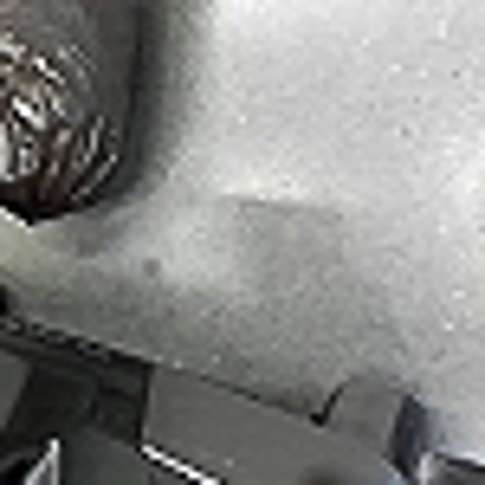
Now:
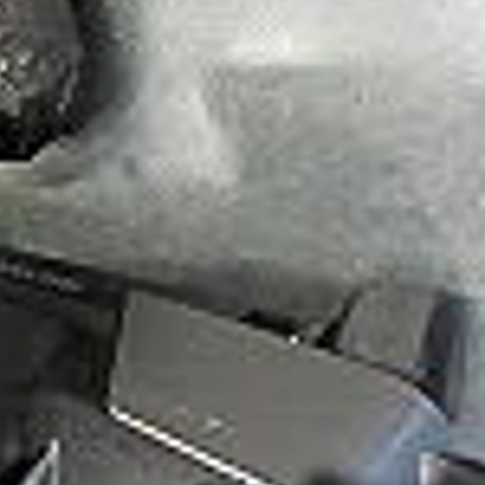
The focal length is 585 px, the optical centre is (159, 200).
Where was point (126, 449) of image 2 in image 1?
[153, 481]
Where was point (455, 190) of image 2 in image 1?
[421, 315]
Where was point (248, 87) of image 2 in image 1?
[262, 213]
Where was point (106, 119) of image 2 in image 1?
[134, 223]
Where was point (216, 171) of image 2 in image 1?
[226, 279]
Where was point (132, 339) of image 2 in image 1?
[158, 400]
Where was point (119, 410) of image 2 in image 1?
[152, 450]
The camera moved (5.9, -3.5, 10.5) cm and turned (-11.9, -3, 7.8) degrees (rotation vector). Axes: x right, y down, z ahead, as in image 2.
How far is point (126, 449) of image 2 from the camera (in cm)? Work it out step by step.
In image 1: (153, 481)
Lens distortion: small
Corrected for the turn = (153, 481) rotated by (11.9, 3, -7.8) degrees = (211, 340)
Parallax in y = 340 - 449 = -109 px
Pixels from centre = 340 - 200 = 140 px
Depth = (focal length * move down - pixels from centre * move ahead) / parallax = (585 * (-3.5) - 140 * 10.5) / (-109) = (-2047.5 - 1470) / (-109) = -3517.5 / (-109) = 32.3 cm
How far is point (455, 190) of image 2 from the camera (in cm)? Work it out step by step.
In image 1: (421, 315)
Lens distortion: small
Corrected for the turn = (421, 315) rotated by (11.9, 3, -7.8) degrees = (460, 155)
Parallax in y = 155 - 190 = -35 px
Pixels from centre = 155 - 200 = -45 px
Depth = (focal length * move down - pixels from centre * move ahead) / parallax = (585 * (-3.5) - (-45) * 10.5) / (-35) = (-2047.5 - (-472.5)) / (-35) = -1575 / (-35) = 45.0 cm
